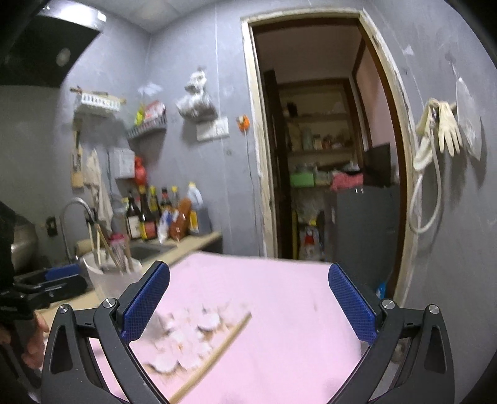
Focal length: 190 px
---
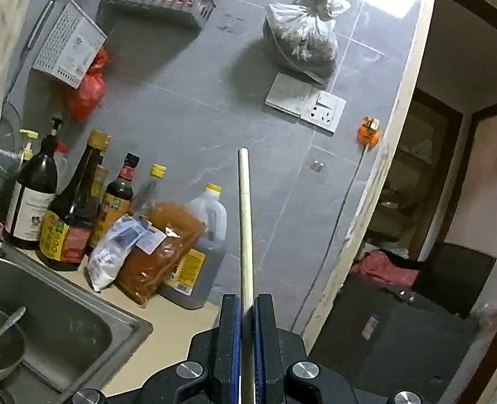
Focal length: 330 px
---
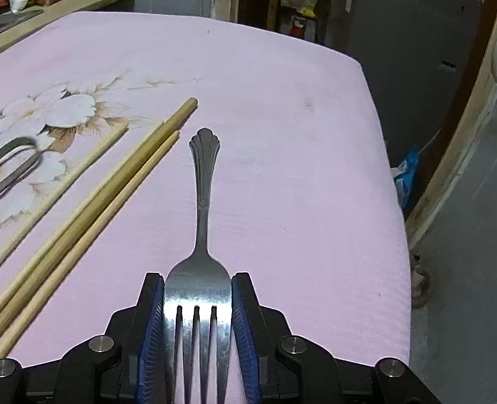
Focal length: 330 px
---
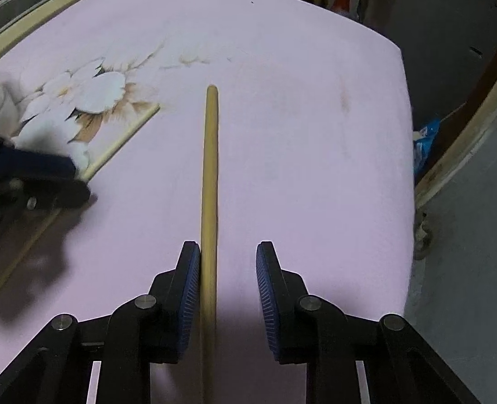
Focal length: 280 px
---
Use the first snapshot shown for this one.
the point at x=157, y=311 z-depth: 32 centimetres
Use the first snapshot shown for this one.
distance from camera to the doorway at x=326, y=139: 186 centimetres
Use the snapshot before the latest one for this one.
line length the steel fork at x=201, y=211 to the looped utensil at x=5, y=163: 14 centimetres
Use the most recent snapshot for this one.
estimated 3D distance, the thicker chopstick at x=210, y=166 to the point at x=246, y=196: 3 centimetres
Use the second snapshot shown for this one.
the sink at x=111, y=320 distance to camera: 47 centimetres
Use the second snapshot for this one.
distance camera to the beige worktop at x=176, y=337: 51 centimetres
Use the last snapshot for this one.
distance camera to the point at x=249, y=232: 15 centimetres
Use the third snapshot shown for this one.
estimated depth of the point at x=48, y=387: 6 centimetres
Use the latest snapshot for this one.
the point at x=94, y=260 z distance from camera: 13 centimetres
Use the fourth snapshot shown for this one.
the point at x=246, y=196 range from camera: 16 centimetres
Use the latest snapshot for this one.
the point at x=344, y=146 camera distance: 18 centimetres
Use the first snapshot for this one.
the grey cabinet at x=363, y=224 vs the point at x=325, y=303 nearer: The point at x=325, y=303
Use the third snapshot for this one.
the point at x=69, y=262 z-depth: 14 centimetres
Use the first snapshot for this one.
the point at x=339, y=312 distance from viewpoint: 27 centimetres
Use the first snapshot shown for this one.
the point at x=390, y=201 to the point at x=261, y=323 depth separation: 67 centimetres
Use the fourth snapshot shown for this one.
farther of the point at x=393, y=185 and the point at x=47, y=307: The point at x=393, y=185
